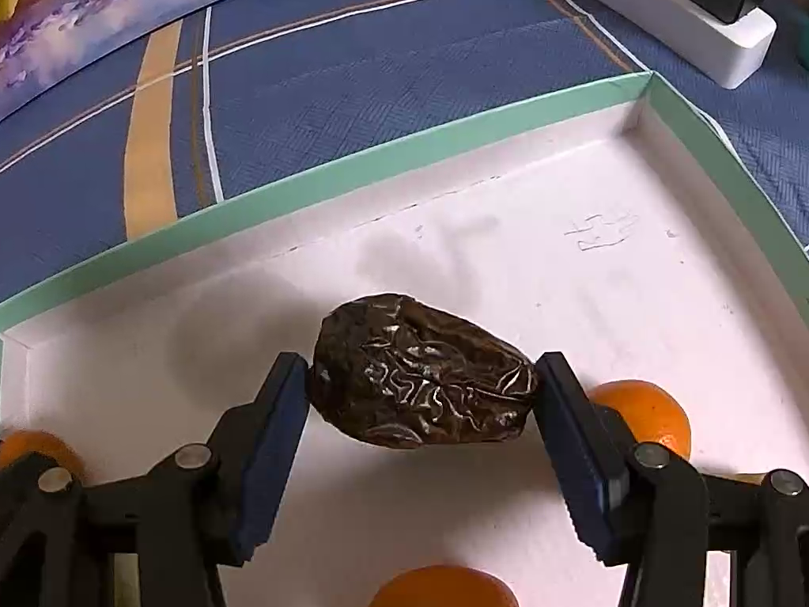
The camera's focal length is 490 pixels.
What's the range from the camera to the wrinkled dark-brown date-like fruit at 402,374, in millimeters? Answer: 104 mm
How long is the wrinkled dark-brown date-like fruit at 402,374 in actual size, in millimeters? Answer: 53 mm
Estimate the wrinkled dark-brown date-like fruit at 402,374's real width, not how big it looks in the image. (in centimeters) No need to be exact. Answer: 3 cm
